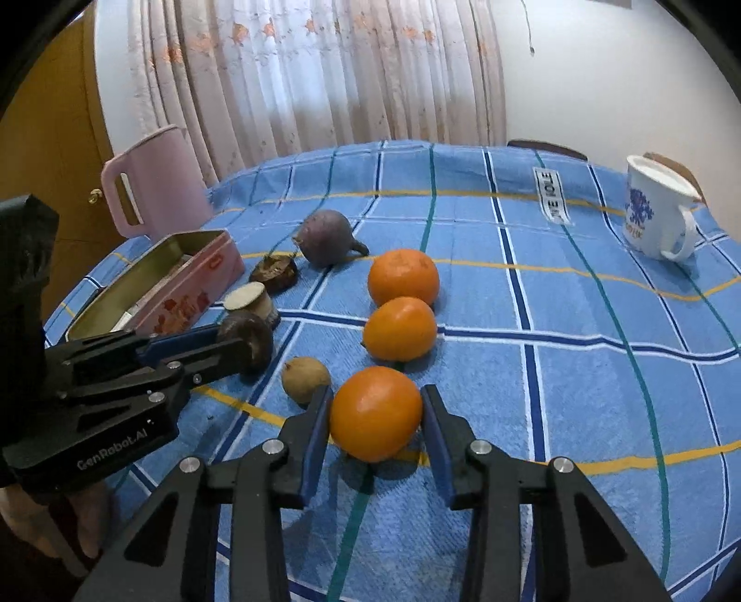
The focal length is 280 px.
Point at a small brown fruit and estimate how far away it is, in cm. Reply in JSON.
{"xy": [302, 375], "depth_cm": 13.7}
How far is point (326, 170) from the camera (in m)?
0.393
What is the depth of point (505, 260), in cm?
21.5
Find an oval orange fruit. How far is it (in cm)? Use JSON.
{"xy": [376, 408], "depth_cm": 9.7}
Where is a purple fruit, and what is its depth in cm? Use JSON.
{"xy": [325, 239], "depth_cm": 22.2}
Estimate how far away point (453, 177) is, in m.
0.326
